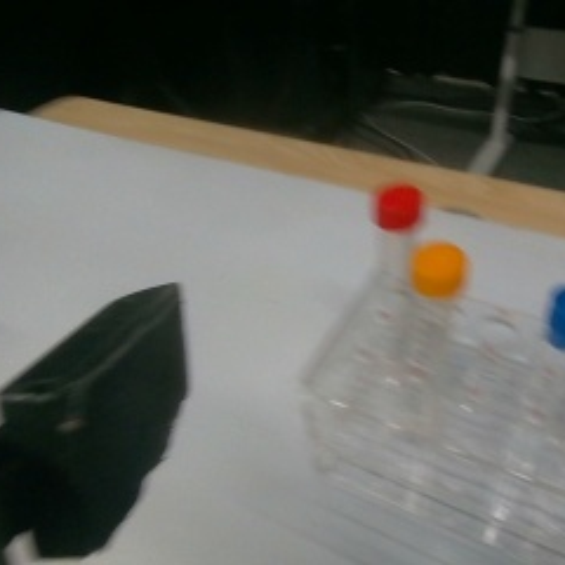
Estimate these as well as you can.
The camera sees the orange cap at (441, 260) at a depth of 181 mm.
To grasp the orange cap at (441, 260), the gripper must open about 18 mm.
